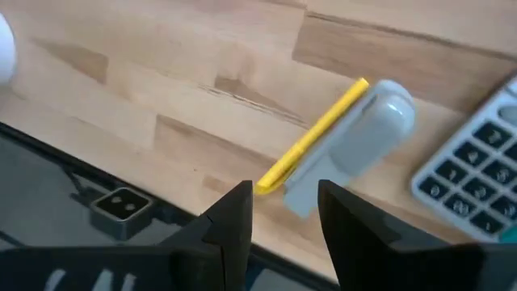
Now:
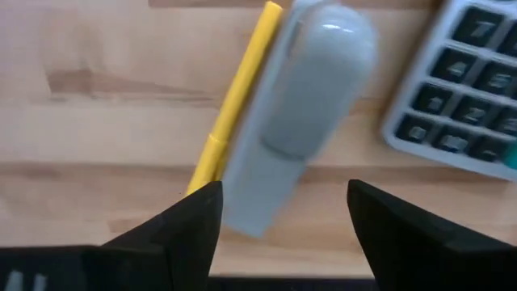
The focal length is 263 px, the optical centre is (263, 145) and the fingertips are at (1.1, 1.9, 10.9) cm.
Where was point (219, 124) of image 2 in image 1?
[305, 138]
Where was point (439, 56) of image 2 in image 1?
[463, 145]
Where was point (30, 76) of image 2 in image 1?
[206, 74]
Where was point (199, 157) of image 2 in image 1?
[282, 155]
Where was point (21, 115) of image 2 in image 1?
[190, 93]
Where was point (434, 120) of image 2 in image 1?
[449, 185]
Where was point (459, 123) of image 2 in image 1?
[468, 194]
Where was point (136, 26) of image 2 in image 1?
[279, 67]
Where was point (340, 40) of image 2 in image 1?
[395, 113]
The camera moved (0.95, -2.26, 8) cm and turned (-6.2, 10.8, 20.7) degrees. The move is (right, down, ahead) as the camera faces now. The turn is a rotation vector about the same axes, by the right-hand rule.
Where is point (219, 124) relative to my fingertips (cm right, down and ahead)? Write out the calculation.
In image 1: (305, 138)
Lens distortion: small
Without the rotation = (305, 138) rotated by (6.2, -10.8, -20.7) degrees = (246, 105)
Parallax in x = 246 - 219 = 27 px
Pixels from centre = 246 - 263 = -17 px
Depth = (focal length * move right - pixels from centre * move ahead) / parallax = (263 * 0.95 - (-17) * 8) / 27 = (249.85 - (-136)) / 27 = 385.85 / 27 = 14.3 cm
Right of the camera = (x - centre x) * depth / focal length = (219 - 263) * 14.3 / 263 = -2.4 cm
Down from the camera = (y - centre y) * depth / focal length = (124 - 145) * 14.3 / 263 = -1.1 cm
Offset = (right, down, depth) - fingertips = (-2.4, -1.1, 14.3) - (1.1, 1.9, 10.9) = (-3.5, -3.0, 3.4) cm
Would closing now pinch that exact spot? no
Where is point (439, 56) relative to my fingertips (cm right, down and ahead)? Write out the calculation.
In image 1: (463, 145)
Lens distortion: small
Without the rotation = (463, 145) rotated by (6.2, -10.8, -20.7) degrees = (381, 62)
Parallax in x = 381 - 439 = -58 px
Pixels from centre = 381 - 263 = 118 px
Depth = (focal length * move right - pixels from centre * move ahead) / parallax = (263 * 0.95 - 118 * 8) / (-58) = (249.85 - 944) / (-58) = -694.15 / (-58) = 12.0 cm
Right of the camera: about 8.2 cm
Down from the camera: about -4.1 cm
Offset = (right, down, depth) - fingertips = (8.2, -4.1, 12.0) - (1.1, 1.9, 10.9) = (7.1, -6.0, 1.1) cm
Would closing now pinch that exact spot? no
